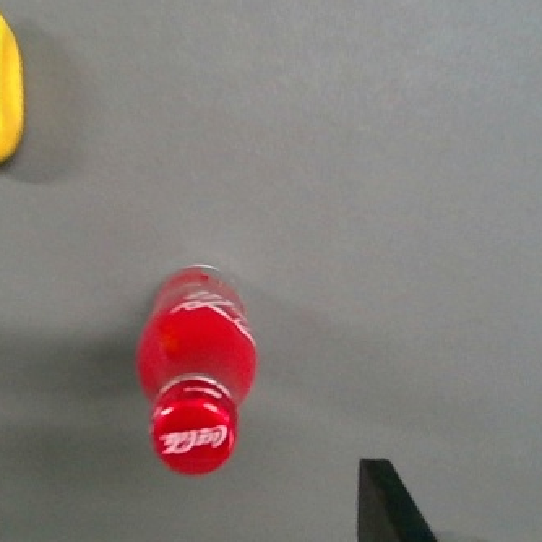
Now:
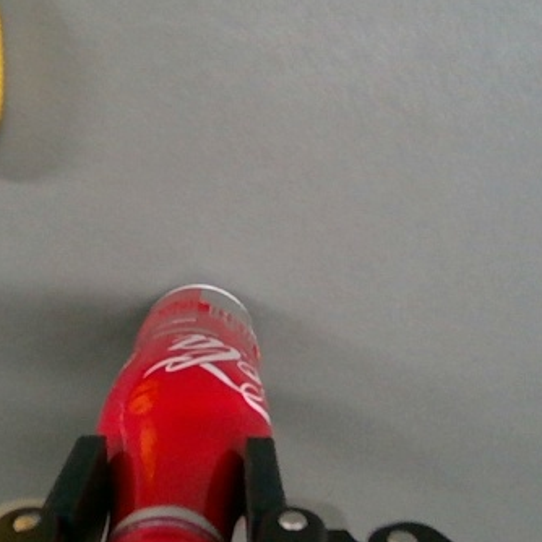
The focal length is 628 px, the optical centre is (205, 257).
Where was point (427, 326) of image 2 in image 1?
[361, 291]
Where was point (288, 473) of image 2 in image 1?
[255, 413]
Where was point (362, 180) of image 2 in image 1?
[306, 177]
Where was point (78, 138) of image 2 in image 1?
[83, 149]
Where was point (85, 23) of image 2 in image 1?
[87, 59]
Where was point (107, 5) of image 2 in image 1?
[104, 46]
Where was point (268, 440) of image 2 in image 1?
on the gripper
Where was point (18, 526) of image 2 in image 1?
on the gripper
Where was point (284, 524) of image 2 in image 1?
on the gripper
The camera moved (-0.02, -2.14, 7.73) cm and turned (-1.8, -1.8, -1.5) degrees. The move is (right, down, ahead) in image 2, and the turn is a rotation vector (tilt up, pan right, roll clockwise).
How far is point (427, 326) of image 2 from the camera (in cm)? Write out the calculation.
Same point in image 1: (361, 291)
Lens distortion: small
Corrected for the turn = (361, 291) rotated by (1.8, 1.8, 1.5) degrees = (381, 276)
Disparity in y = 276 - 326 = -50 px
Pixels from centre = 276 - 257 = 19 px
Depth = (focal length · move down - pixels from centre · move ahead) / disparity = (628 · (-2.14) - 19 · 7.73) / (-50) = (-1343.92 - 146.87) / (-50) = -1490.79 / (-50) = 29.8 cm
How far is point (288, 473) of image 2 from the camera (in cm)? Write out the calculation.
Same point in image 1: (255, 413)
Lens distortion: small
Corrected for the turn = (255, 413) rotated by (1.8, 1.8, 1.5) degrees = (271, 394)
Disparity in y = 394 - 473 = -79 px
Pixels from centre = 394 - 257 = 137 px
Depth = (focal length · move down - pixels from centre · move ahead) / disparity = (628 · (-2.14) - 137 · 7.73) / (-79) = (-1343.92 - 1059.01) / (-79) = -2402.93 / (-79) = 30.4 cm
